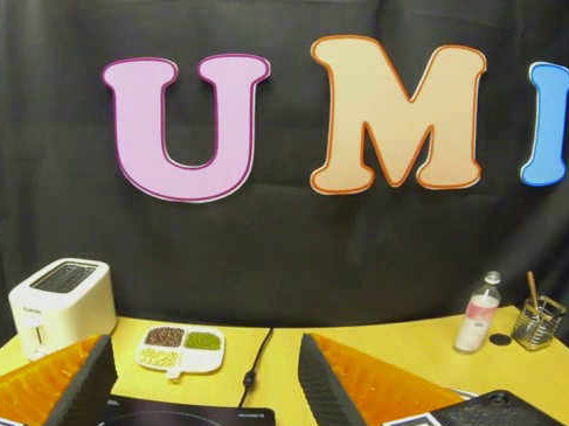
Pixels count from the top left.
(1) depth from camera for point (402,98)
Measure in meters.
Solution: 0.607
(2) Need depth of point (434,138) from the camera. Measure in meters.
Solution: 0.630
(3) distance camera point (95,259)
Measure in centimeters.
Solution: 68.2
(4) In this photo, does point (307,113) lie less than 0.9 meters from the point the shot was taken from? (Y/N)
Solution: Y
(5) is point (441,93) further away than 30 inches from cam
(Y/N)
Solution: N
